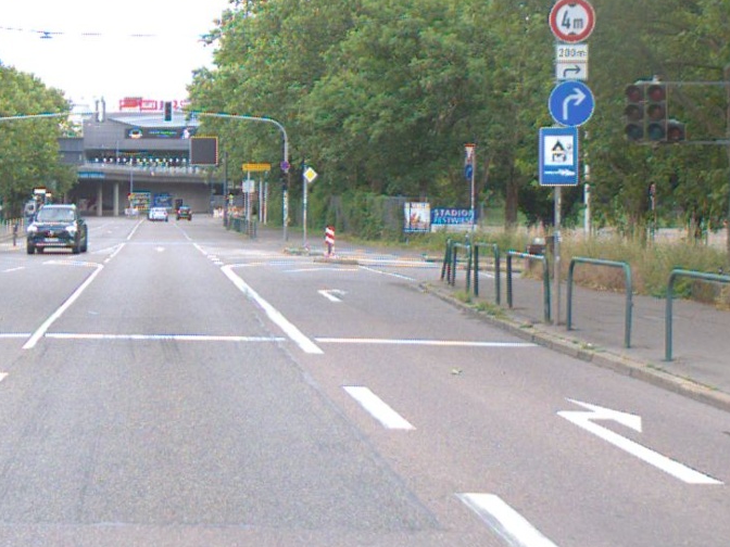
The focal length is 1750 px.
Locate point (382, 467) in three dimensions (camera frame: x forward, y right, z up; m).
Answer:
(10.78, 0.10, -1.12)

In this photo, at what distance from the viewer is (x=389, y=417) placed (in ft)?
43.9

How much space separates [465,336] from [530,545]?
14304 mm

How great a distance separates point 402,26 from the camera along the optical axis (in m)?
74.2

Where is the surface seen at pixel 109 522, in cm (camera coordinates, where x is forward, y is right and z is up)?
(869, -127, -118)

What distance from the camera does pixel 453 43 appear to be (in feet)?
237

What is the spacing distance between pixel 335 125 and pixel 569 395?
6168cm

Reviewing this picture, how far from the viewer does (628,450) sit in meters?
11.8

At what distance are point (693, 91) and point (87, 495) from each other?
31.0 m

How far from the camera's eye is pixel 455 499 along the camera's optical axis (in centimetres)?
951

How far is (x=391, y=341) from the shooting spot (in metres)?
21.6

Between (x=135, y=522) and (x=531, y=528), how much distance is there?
196 cm

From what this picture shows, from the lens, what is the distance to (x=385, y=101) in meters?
74.7

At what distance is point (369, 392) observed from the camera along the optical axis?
50.2 ft

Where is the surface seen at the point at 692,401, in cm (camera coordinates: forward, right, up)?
(1547, 279, -104)

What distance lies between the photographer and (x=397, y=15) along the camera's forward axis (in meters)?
74.7
